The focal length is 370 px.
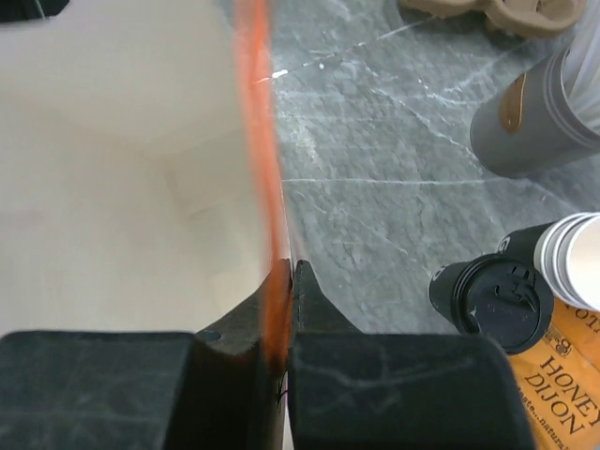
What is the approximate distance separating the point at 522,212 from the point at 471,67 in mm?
188

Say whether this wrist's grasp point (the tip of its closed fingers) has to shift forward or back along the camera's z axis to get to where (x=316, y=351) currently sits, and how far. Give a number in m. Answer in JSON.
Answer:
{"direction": "back", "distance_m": 0.116}

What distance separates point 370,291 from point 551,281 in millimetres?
181

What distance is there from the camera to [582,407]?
396mm

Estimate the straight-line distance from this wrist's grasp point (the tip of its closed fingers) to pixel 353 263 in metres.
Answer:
0.292

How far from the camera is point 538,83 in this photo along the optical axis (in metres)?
0.322

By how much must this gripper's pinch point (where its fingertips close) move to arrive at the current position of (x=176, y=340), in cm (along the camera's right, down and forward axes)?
(-0.7, -0.8, -11.5)

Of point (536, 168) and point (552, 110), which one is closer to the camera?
point (552, 110)

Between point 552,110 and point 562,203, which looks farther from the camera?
point 562,203

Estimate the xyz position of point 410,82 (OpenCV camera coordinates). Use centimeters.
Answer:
(12.6, -17.1, 44.8)

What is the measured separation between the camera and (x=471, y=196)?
442 mm

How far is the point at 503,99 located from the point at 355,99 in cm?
16.1

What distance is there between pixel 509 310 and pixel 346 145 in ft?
0.806

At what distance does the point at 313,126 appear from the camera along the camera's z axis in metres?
0.442

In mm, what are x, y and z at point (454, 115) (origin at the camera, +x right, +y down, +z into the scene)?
(180, -131, 448)

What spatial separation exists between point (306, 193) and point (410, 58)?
0.211 m

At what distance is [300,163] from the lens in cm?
43.9

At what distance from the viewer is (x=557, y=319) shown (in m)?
0.411

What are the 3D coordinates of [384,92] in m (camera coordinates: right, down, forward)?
(0.095, -0.159, 0.447)

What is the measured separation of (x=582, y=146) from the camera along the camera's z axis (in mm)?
316

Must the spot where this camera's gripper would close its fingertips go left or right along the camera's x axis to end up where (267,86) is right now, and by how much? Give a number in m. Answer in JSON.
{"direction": "left", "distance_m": 0.042}

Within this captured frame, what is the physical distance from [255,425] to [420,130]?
1.422 ft

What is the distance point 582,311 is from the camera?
41.1cm

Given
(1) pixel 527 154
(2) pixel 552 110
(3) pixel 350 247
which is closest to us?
(2) pixel 552 110

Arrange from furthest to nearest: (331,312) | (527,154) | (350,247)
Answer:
1. (350,247)
2. (527,154)
3. (331,312)

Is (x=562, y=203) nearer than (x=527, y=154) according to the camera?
No

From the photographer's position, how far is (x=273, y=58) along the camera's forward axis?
1.460 feet
